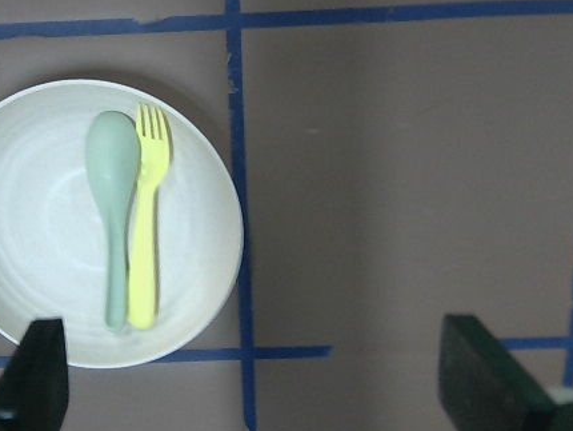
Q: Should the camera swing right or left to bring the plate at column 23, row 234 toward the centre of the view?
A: left
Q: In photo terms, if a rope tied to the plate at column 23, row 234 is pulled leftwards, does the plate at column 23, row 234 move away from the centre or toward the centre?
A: away from the centre
